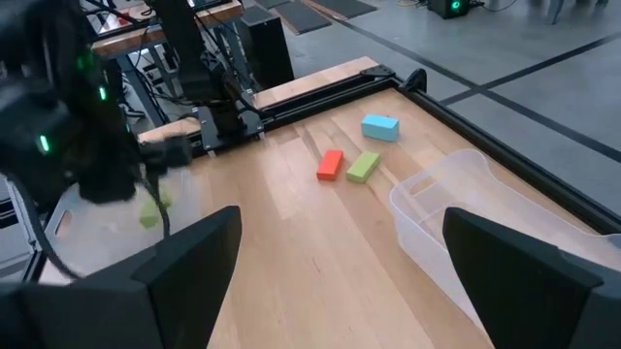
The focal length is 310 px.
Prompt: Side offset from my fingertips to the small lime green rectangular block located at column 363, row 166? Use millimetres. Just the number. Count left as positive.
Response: -75

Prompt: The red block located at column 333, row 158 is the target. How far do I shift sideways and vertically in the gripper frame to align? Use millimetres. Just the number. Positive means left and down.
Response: -29, 108

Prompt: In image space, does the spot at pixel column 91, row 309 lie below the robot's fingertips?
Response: yes

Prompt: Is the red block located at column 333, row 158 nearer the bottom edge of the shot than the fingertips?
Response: no

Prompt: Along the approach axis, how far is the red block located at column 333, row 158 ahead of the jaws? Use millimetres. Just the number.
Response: 402

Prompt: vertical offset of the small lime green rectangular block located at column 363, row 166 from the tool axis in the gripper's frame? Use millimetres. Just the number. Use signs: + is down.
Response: 112

